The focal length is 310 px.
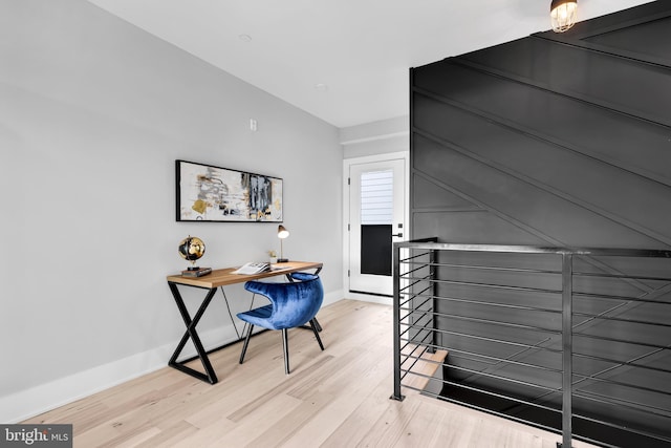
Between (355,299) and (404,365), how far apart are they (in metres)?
2.03

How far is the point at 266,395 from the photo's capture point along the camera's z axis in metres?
2.03

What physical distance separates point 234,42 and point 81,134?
4.23 ft

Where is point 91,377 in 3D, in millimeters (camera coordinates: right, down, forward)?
(-1611, 1012, 2033)

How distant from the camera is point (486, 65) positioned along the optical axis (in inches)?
100

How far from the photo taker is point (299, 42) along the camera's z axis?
246 centimetres

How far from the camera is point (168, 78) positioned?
245 cm

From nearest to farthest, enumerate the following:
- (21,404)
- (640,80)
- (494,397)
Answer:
1. (21,404)
2. (640,80)
3. (494,397)

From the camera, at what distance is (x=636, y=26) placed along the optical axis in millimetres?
2068

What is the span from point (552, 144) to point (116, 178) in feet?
10.4

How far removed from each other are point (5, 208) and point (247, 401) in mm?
1788

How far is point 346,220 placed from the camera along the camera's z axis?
15.0ft

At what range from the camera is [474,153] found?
2590 millimetres

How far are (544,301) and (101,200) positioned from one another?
10.6 ft

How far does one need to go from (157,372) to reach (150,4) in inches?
102

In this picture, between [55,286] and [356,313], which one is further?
[356,313]

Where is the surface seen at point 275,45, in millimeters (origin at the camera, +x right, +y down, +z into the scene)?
(-489, -1445, 2494)

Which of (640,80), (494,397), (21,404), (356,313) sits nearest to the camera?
(21,404)

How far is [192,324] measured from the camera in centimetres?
224

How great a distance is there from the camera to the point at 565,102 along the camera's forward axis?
227cm

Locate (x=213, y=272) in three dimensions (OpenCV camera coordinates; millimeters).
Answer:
(-1054, 416, 2654)

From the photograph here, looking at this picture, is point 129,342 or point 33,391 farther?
point 129,342

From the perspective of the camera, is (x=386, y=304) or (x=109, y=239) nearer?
(x=109, y=239)
